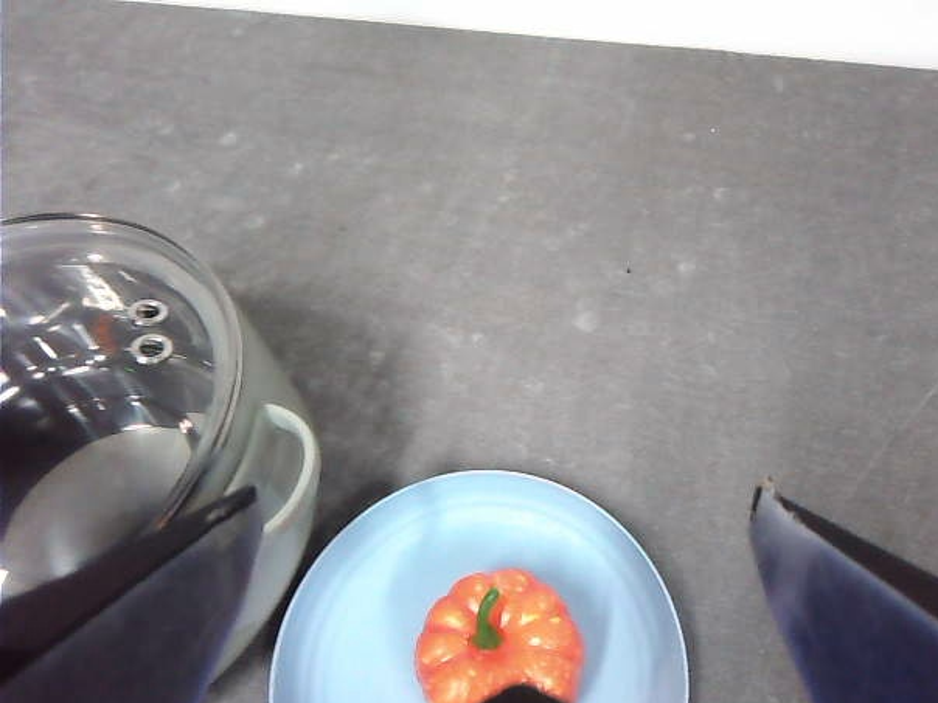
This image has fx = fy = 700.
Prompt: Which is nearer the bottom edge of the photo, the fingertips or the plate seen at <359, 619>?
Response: the plate seen at <359, 619>

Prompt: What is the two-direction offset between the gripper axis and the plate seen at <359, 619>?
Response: 78mm left, then 184mm down

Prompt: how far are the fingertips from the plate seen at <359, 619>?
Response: 271mm

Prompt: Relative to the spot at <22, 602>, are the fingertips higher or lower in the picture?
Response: higher

